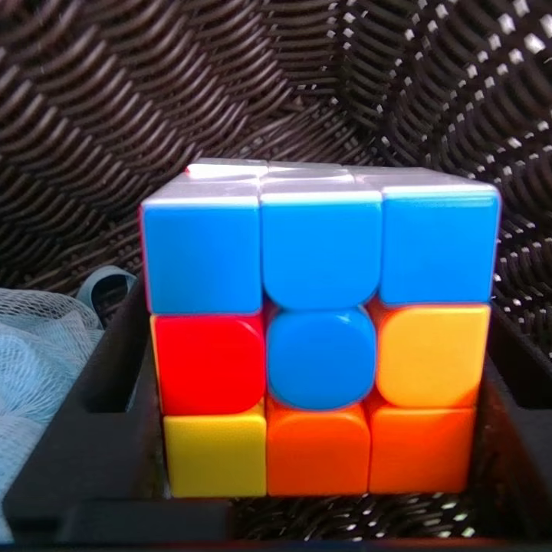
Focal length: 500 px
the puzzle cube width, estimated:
1.9 cm
